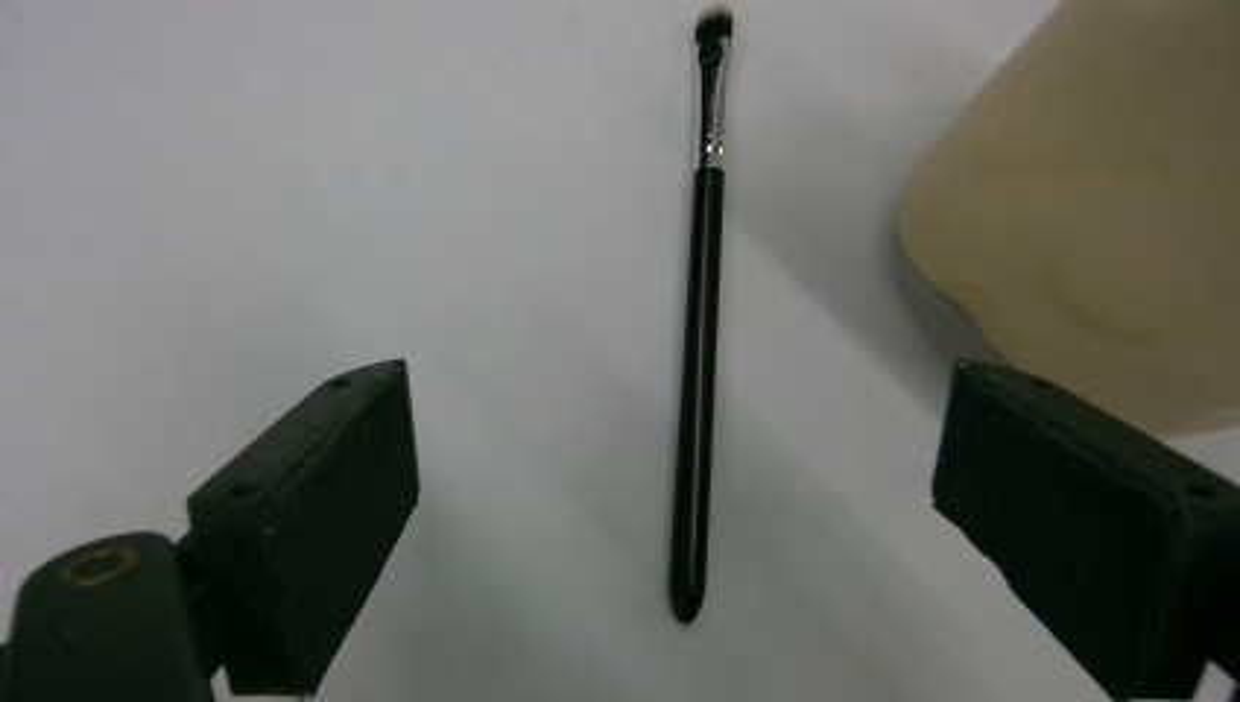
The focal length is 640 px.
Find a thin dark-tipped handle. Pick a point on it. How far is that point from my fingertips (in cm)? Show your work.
Where the fingertips would meet: at (669, 387), depth ~ 11.2 cm
Thin dark-tipped handle: at (691, 519), depth ~ 13.4 cm
Ahead = object depth - fingertip depth = 13.4 - 11.2 = 2.2 cm
Right of the fingertips ~ 0.7 cm
Down from the fingertips ~ 2.9 cm
Straight-line distance = sqrt(ahead**2 + right**2 + down**2) = sqrt(2.2**2 + 0.7**2 + 2.9**2) = 3.7 cm
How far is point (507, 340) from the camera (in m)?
0.144
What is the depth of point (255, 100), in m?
0.157
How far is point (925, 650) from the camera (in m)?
0.132
